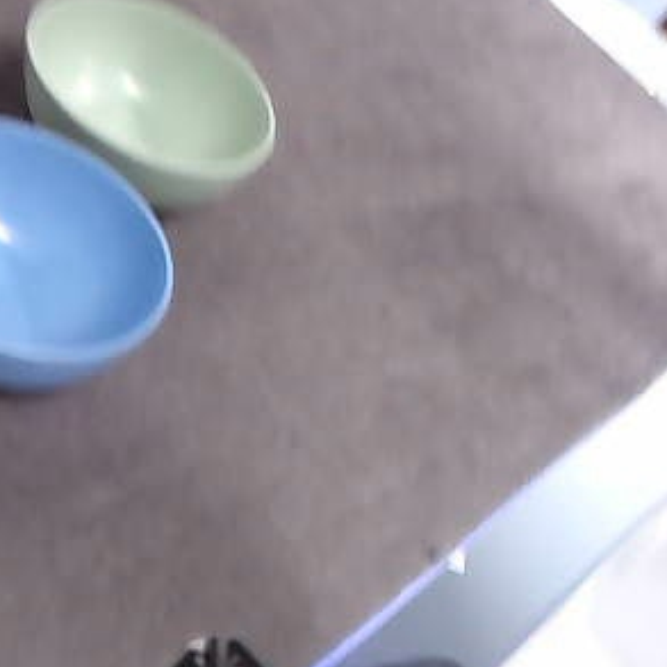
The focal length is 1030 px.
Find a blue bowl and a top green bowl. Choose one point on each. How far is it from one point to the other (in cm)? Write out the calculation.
Blue bowl: at (14, 260), depth ≈ 48.8 cm
Top green bowl: at (133, 78), depth ≈ 59.9 cm
Offset in the image plane ≈ 13.6 cm
Depth offset = 59.9 - 48.8 = 11.1 cm
Straight-line distance = √(offset in the image plane² + depth offset²) = √(13.6² + 11.1²) = 17.6 cm
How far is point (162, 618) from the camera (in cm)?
42.2
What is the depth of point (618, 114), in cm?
89.0
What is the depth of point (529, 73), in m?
0.866
